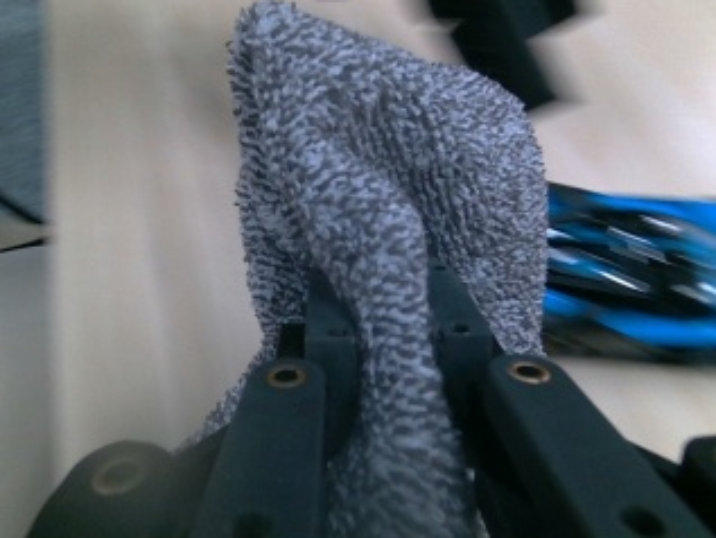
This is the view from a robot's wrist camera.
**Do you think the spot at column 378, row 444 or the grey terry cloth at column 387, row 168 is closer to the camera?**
The spot at column 378, row 444.

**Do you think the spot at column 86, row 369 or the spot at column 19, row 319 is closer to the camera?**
The spot at column 86, row 369.

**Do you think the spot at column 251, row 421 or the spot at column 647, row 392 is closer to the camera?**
The spot at column 251, row 421.

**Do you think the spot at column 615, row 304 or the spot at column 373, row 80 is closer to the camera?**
The spot at column 373, row 80.

